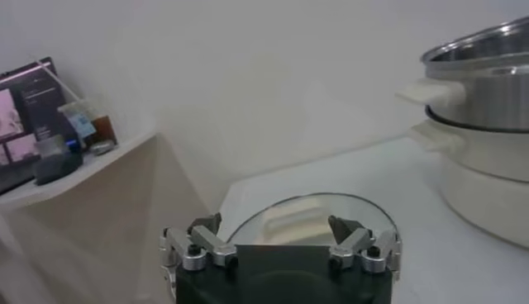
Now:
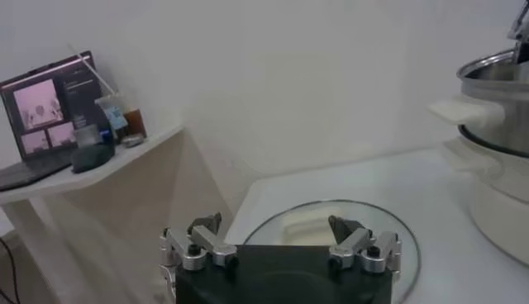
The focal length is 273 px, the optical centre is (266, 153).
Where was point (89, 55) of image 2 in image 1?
[50, 62]
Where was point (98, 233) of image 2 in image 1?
[70, 250]
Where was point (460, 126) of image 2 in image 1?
[427, 108]
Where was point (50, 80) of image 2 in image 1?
[7, 90]
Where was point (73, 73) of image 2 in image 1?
[32, 82]
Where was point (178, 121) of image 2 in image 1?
[150, 125]
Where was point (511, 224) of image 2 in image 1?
[478, 197]
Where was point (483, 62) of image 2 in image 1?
[443, 48]
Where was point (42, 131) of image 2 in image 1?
[1, 146]
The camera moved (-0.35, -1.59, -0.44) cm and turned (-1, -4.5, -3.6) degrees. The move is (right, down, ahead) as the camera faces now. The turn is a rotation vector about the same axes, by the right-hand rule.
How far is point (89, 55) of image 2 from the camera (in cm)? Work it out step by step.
In image 1: (50, 62)
Lens distortion: small
Corrected for the turn = (50, 62) rotated by (1, 4.5, 3.6) degrees = (88, 50)
Disparity in y = 50 − 55 = -5 px, too small to triangulate
Depth ≈ 75.5 cm
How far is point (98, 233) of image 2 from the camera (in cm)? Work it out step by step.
In image 1: (70, 250)
Lens distortion: small
Corrected for the turn = (70, 250) rotated by (1, 4.5, 3.6) degrees = (97, 229)
Disparity in y = 229 − 233 = -4 px, too small to triangulate
Depth ≈ 101.8 cm
